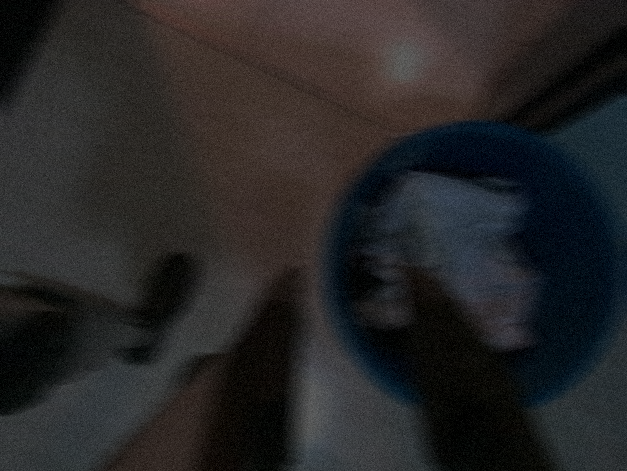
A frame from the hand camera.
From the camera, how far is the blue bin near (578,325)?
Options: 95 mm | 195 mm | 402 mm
402 mm
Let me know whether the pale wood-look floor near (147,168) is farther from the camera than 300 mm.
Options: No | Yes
Yes
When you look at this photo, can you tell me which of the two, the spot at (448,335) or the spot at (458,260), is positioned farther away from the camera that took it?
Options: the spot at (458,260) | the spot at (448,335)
the spot at (458,260)
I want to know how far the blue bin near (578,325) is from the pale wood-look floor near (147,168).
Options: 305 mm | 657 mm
657 mm
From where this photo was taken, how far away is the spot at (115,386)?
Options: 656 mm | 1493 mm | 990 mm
656 mm
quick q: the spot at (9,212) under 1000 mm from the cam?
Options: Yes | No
Yes
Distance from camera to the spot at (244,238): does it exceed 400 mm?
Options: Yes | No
Yes
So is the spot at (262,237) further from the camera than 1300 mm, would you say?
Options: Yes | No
No
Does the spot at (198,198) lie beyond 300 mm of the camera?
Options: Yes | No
Yes
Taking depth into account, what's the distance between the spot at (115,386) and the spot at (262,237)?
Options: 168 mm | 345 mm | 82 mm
345 mm
